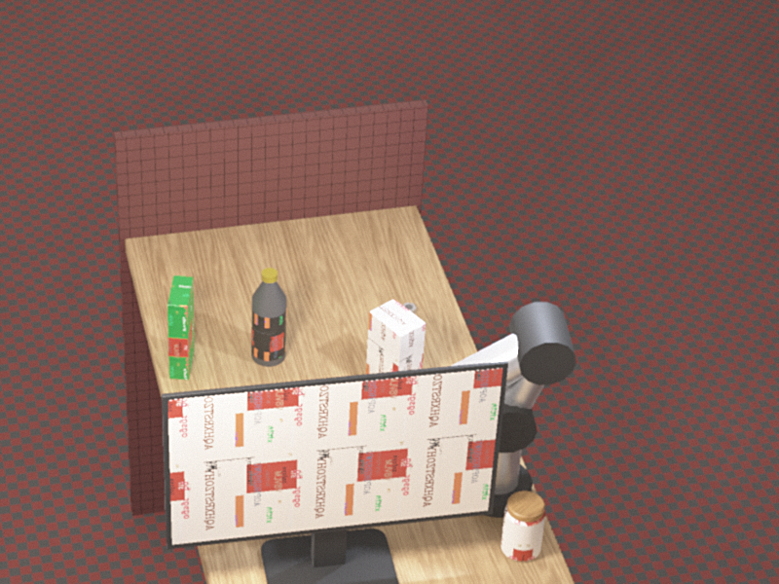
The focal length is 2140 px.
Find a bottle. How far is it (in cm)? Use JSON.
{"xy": [269, 321], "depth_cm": 398.0}
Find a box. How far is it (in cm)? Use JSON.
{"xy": [394, 339], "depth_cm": 391.6}
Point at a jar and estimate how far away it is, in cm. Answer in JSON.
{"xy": [523, 526], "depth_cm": 363.0}
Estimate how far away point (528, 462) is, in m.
5.024
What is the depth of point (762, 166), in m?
5.984
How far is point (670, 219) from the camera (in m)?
5.777
